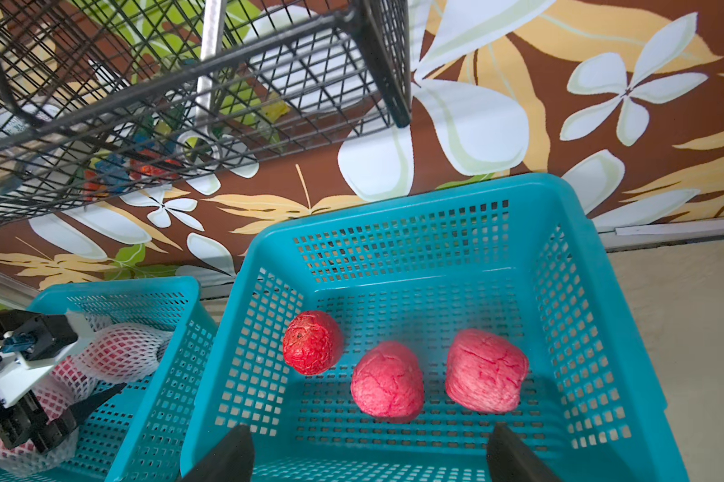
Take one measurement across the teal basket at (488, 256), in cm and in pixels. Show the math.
Physical span ~ 35.8 cm
Opposite edges: (218, 334), (649, 360)
Apparent span = sqrt((649 - 218)**2 + (360 - 334)**2) = 432 px
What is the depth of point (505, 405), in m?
0.250
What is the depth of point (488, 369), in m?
0.253
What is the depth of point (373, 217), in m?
0.343
